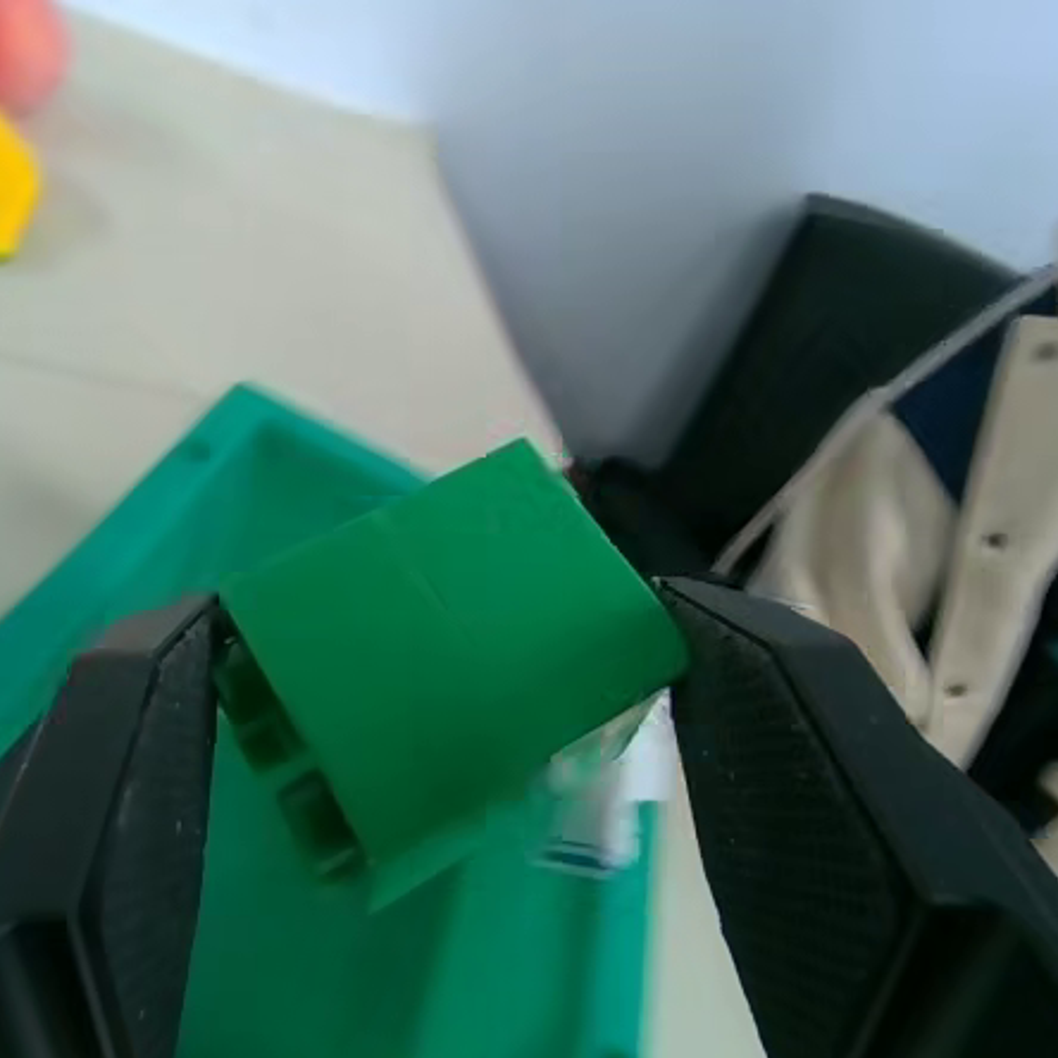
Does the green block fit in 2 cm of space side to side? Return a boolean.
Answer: false
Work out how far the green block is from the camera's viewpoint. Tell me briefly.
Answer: Seen from the camera, the green block lies at a depth of 9.9 cm.
